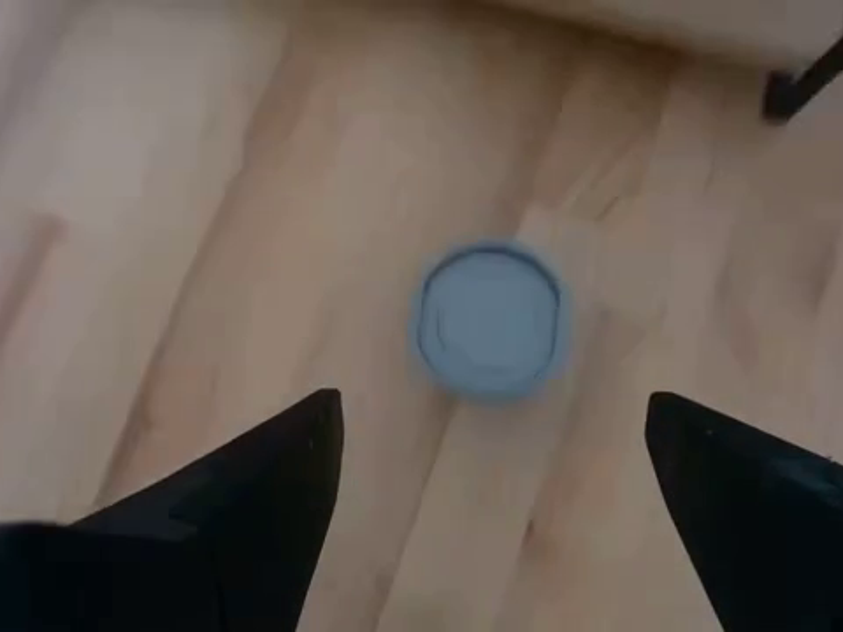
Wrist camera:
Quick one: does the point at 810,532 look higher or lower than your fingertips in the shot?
Lower
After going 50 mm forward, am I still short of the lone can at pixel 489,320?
Yes
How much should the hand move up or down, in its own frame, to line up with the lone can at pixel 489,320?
23 mm down
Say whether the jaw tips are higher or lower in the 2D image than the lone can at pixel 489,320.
Lower
